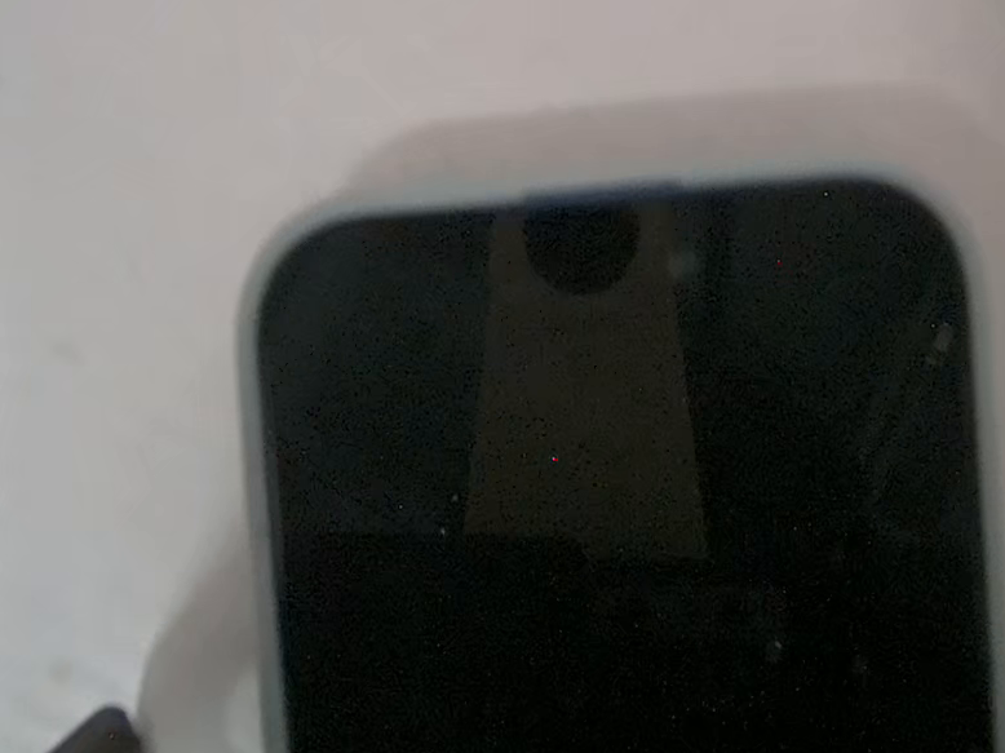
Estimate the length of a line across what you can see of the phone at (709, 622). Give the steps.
True span ≈ 7.3 cm
Edge pixels: (262, 648), (1002, 605)
Span in the image = sqrt((1002 - 262)^2 + (648 - 605)^2) = 741 px
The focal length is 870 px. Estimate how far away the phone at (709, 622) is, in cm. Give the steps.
Depth = focal length * true span / span in the image = 870 * 7.3 / 741 = 8.6 cm
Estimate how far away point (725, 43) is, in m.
0.094
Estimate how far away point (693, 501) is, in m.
0.086
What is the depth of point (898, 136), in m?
0.094
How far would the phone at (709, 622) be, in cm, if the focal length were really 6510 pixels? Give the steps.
Depth = focal length * true span / span in the image = 6510 * 7.3 / 741 = 64.1 cm
